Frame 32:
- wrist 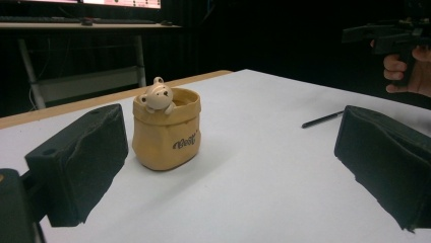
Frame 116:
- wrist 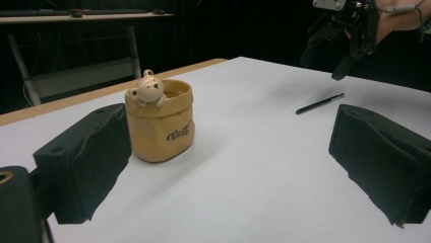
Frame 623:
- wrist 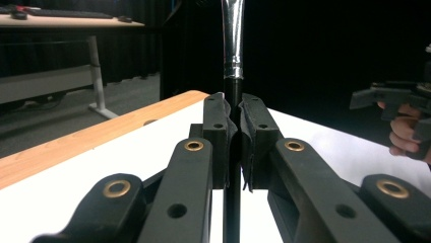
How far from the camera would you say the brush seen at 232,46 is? approximately 10.8 centimetres
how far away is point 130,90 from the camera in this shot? approximately 232.2 centimetres
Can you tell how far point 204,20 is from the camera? approximately 125.2 centimetres
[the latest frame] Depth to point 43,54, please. approximately 153.8 centimetres
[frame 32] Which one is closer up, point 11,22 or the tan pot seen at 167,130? the tan pot seen at 167,130
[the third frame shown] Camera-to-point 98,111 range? approximately 182.9 centimetres
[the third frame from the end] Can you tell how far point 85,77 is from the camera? approximately 163.1 centimetres
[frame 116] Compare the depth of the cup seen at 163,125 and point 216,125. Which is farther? point 216,125
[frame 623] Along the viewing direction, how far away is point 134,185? approximately 5.7 centimetres
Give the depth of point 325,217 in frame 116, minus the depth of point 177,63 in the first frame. -248.3 centimetres
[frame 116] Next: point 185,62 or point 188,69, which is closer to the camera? point 188,69
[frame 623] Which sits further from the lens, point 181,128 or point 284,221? point 181,128
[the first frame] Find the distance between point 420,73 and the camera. approximately 38.5 centimetres
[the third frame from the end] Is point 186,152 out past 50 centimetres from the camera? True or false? false
